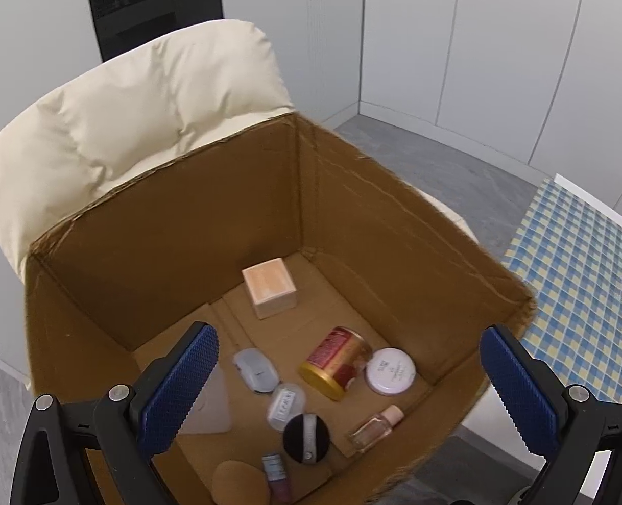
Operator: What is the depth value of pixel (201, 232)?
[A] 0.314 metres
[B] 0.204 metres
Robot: A
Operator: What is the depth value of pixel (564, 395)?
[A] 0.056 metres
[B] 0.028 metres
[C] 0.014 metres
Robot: A
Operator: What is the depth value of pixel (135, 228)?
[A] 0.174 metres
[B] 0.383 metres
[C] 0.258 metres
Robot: C
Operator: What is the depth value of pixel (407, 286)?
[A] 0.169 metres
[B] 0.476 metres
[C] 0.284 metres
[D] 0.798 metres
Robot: C
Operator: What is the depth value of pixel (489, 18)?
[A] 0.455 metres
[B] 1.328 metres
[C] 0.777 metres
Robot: C
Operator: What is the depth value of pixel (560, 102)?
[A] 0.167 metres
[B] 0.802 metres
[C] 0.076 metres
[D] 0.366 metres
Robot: B
